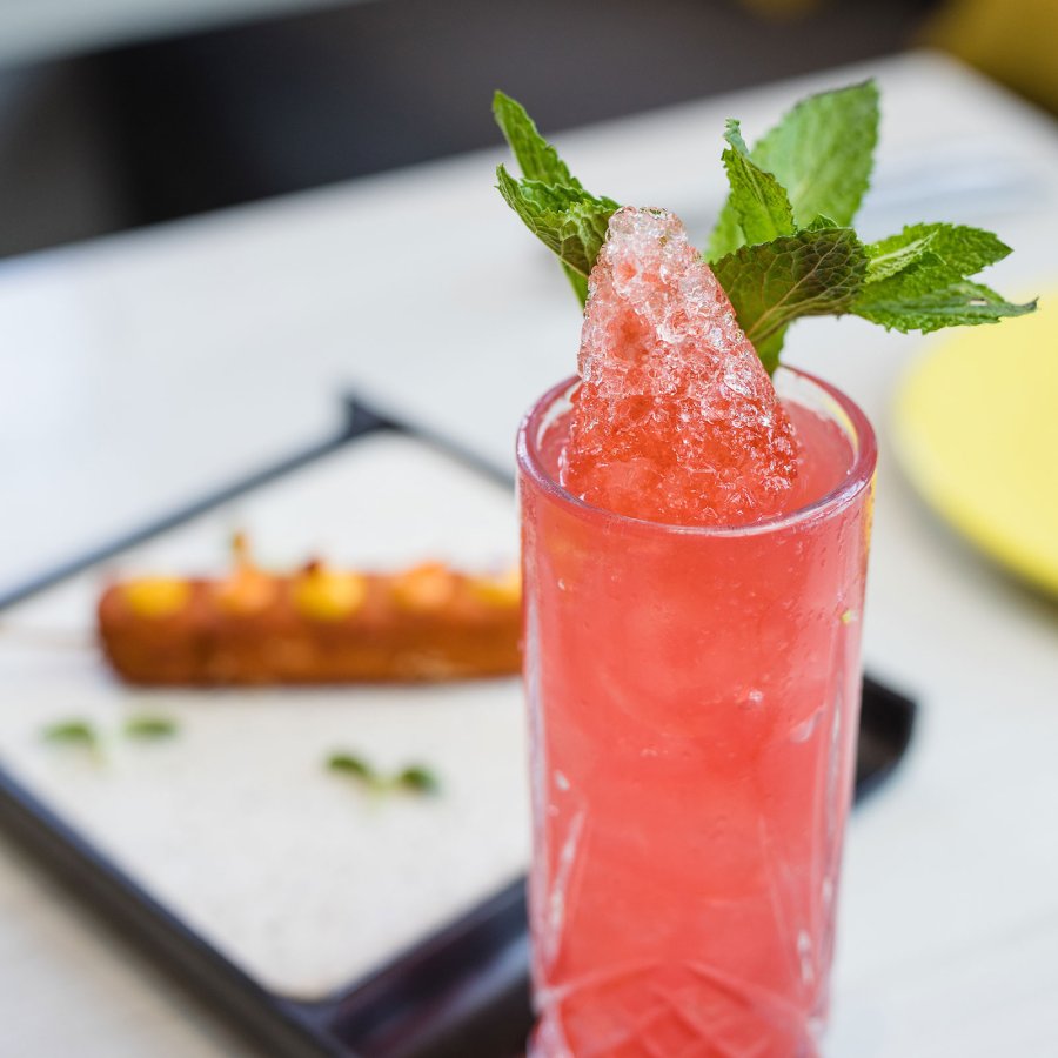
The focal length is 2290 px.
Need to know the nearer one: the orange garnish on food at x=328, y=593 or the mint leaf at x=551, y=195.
The mint leaf
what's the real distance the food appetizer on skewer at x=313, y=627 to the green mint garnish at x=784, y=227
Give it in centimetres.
25.6 centimeters
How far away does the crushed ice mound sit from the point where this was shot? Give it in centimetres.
44.9 centimeters
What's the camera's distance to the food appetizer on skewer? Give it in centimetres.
66.1 centimeters
